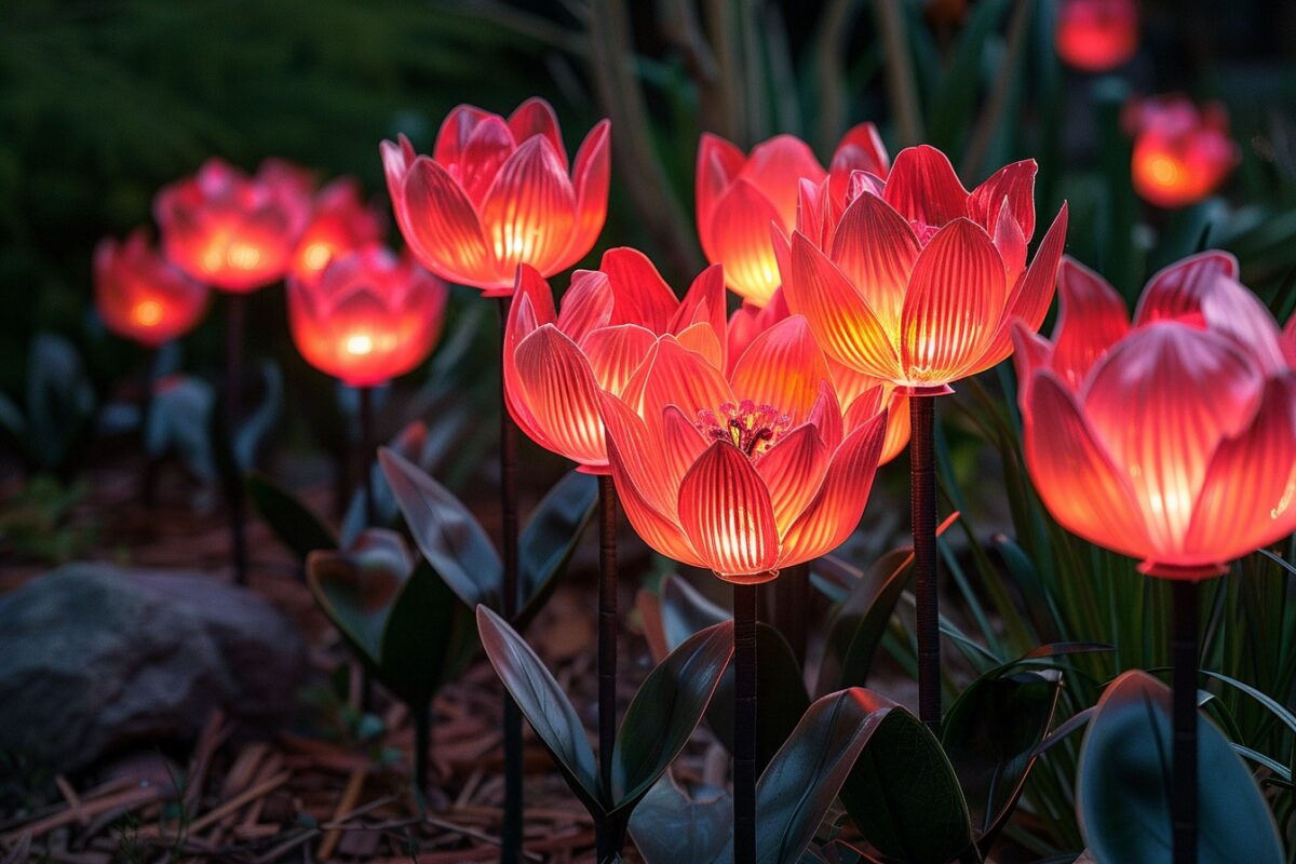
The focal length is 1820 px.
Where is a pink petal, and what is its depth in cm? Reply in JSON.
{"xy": [950, 305], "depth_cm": 76.8}
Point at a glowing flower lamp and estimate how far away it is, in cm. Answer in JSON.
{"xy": [500, 194], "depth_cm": 90.7}
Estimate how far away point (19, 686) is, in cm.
110.4
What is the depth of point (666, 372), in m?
0.777
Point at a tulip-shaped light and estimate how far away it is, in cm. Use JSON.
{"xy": [743, 454], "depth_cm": 73.0}
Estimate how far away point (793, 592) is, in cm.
94.9
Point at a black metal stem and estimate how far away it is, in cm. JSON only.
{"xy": [607, 636], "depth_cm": 86.5}
